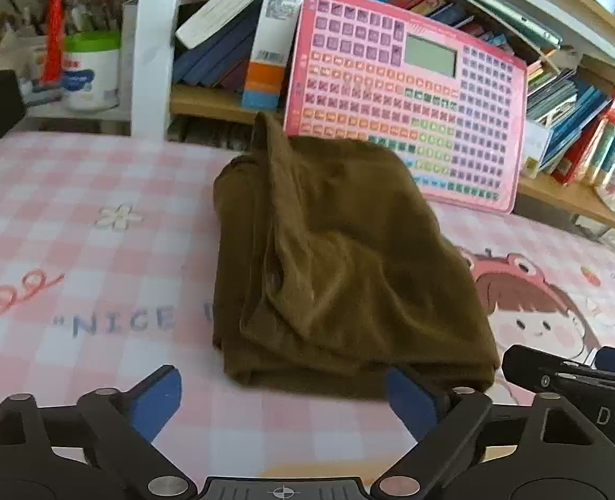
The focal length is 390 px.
The spot at pixel 3,100 sits 35 cm from the camera.
The distance from the camera to the olive-brown garment at 337,265 is 22 cm.
Along the camera's viewing axis, the green-lidded jar at 91,69 is 40 cm out.
The pink checked table cover at 20,238 appears at a camera distance of 24 cm.
The estimated distance from the spot at pixel 541,204 to the pink checked table cover at 20,238 is 67 cm.
The white shelf post at 155,21 has a depth from the camera of 33 cm.
Of the spot at pixel 442,154 and the spot at pixel 64,242, the more distant from the viewpoint is the spot at pixel 442,154.
distance from the green-lidded jar at 91,69 to the spot at pixel 441,298 is roughly 47 cm
